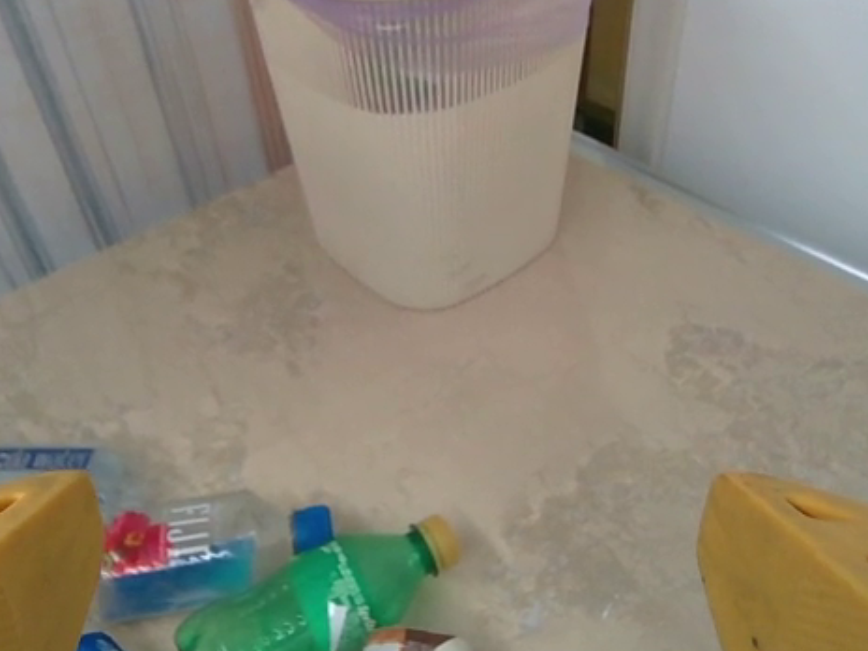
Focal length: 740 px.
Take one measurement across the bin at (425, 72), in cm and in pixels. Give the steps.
Physical size ≈ 25.1 cm
Edges: (282, 120), (582, 54)
Size in pixels = √((582 − 282)² + (120 − 54)²) = 307 px
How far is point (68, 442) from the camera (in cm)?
56.0
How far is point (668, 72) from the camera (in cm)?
79.7
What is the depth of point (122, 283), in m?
0.71
